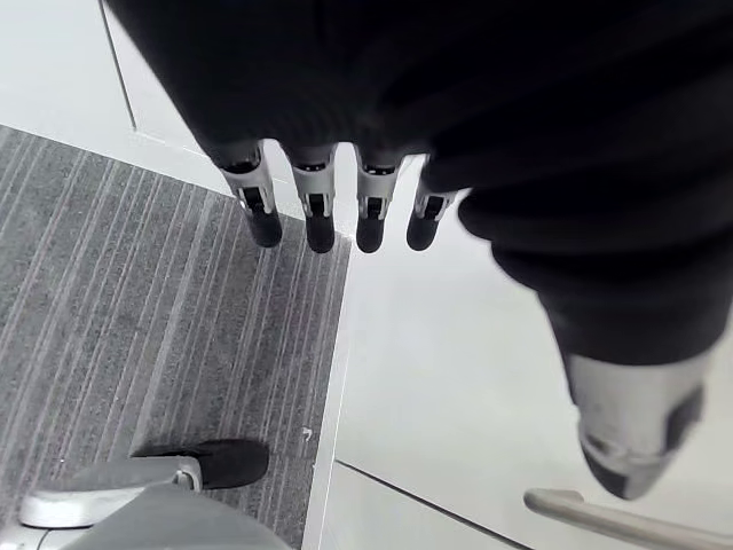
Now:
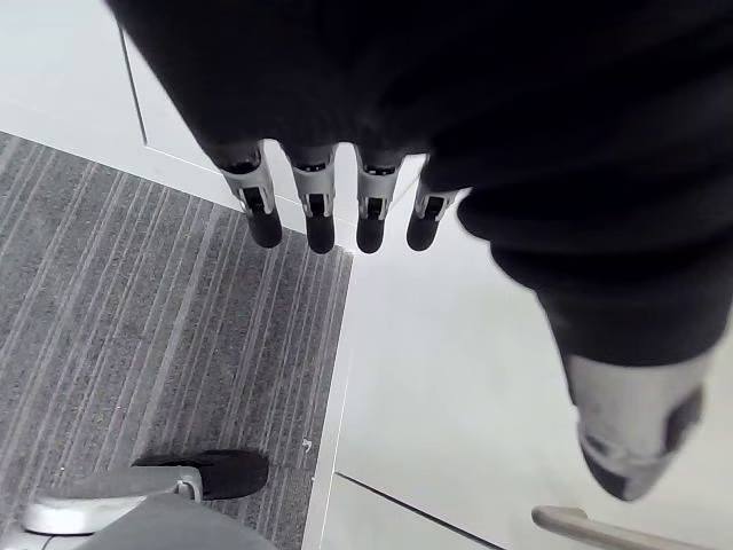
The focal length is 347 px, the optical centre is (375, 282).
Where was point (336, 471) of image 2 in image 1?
[336, 459]
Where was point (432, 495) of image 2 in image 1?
[430, 482]
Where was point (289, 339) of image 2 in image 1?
[287, 328]
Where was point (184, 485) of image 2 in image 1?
[184, 475]
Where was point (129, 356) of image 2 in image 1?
[126, 347]
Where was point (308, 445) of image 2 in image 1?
[308, 433]
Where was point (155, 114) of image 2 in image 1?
[141, 93]
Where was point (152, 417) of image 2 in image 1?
[151, 408]
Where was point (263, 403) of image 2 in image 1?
[262, 393]
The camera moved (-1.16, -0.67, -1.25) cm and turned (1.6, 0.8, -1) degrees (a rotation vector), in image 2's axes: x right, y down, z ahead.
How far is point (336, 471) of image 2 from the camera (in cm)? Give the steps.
Match in image 1: (336, 459)
Lens distortion: small
With the camera's turn undone = (336, 459) rotated by (-1.6, -0.8, 1) degrees = (327, 471)
Disparity in x = 327 - 336 = -9 px, too small to triangulate
Depth ≈ 55.7 cm
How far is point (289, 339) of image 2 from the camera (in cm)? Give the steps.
Match in image 1: (287, 328)
Lens distortion: small
With the camera's turn undone = (287, 328) rotated by (-1.6, -0.8, 1) degrees = (281, 336)
Disparity in x = 281 - 289 = -8 px, too small to triangulate
Depth ≈ 65.5 cm
